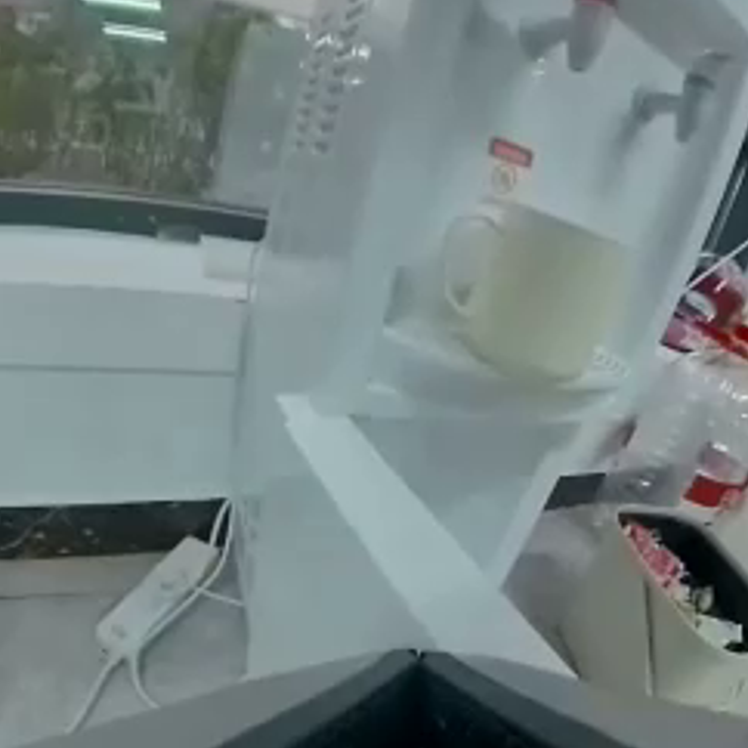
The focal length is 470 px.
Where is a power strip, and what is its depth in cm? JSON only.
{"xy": [128, 625], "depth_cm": 47.9}
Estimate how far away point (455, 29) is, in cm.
19.3
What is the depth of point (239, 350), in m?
0.526
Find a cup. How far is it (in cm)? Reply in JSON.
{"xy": [539, 298], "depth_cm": 24.9}
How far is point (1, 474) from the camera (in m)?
0.460
